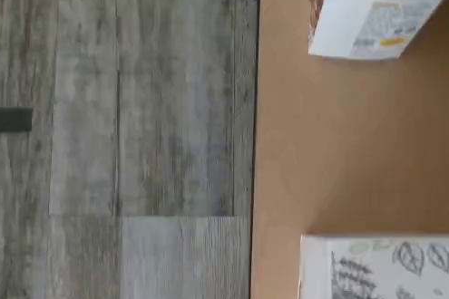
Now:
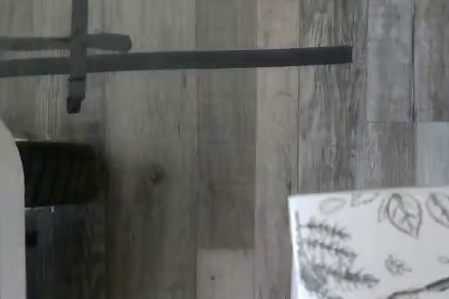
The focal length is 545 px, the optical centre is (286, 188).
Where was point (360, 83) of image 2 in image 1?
[42, 160]
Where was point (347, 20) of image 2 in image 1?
[27, 73]
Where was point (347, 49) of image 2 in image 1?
[25, 113]
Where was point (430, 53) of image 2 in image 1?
[142, 121]
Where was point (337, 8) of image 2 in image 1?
[13, 57]
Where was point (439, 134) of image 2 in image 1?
[154, 234]
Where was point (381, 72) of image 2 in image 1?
[73, 145]
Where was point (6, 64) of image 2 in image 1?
out of view
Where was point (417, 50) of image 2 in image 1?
[124, 117]
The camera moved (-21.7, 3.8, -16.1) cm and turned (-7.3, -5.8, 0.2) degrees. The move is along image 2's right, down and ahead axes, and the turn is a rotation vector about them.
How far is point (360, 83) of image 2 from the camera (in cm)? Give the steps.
In image 1: (42, 160)
Lens distortion: small
Corrected for the turn = (42, 160) rotated by (7.3, 5.8, -0.2) degrees = (102, 93)
Shift in x = 102 - 360 = -258 px
Pixels from centre = 102 - 286 = -184 px
Depth = (focal length * move right - pixels from centre * move ahead) / shift = (545 * (-21.7) - (-184) * (-16.1)) / (-258) = (-11826.5 - 2962.4) / (-258) = -14788.9 / (-258) = 57.3 cm
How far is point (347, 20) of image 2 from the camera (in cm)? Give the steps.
In image 1: (27, 73)
Lens distortion: small
Corrected for the turn = (27, 73) rotated by (7.3, 5.8, -0.2) degrees = (84, 5)
Shift in x = 84 - 347 = -263 px
Pixels from centre = 84 - 286 = -202 px
Depth = (focal length * move right - pixels from centre * move ahead) / shift = (545 * (-21.7) - (-202) * (-16.1)) / (-263) = (-11826.5 - 3252.2) / (-263) = -15078.7 / (-263) = 57.3 cm
